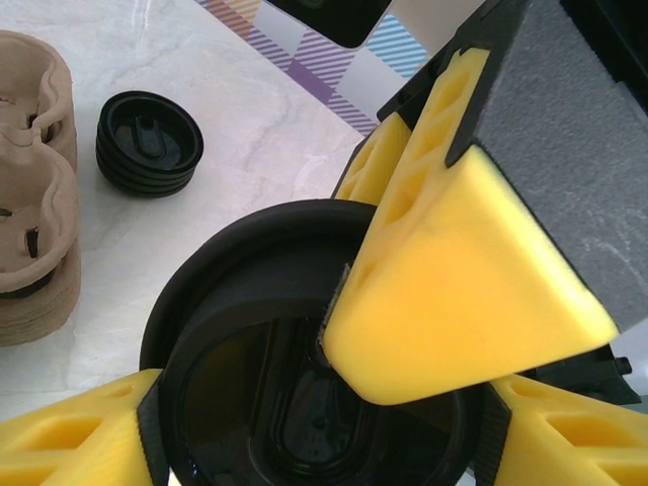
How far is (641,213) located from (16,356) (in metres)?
0.345

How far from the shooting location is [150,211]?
37.8 cm

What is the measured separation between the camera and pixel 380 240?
64 millimetres

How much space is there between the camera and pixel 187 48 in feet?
1.739

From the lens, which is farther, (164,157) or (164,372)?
(164,157)

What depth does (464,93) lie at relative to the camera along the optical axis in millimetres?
66

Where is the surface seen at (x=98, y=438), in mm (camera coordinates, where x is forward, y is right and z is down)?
(62, -35, 31)

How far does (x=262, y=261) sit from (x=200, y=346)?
0.069ft

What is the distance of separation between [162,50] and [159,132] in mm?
197

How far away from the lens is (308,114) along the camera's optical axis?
22.37 inches

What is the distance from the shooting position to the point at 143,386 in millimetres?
81

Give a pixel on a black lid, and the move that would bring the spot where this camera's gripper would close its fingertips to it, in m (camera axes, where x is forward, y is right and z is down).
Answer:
(254, 345), offset (-0.010, -0.014, -0.014)

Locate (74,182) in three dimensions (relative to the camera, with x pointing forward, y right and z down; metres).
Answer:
(0.236, -0.146, -0.037)

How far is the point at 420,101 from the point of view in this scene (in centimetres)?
10.9

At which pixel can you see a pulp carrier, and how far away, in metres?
[30, 203], 0.257 metres

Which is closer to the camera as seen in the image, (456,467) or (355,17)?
(456,467)

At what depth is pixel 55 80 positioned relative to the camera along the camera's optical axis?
0.273 m

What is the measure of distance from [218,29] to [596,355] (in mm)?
613

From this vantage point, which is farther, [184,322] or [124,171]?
[124,171]
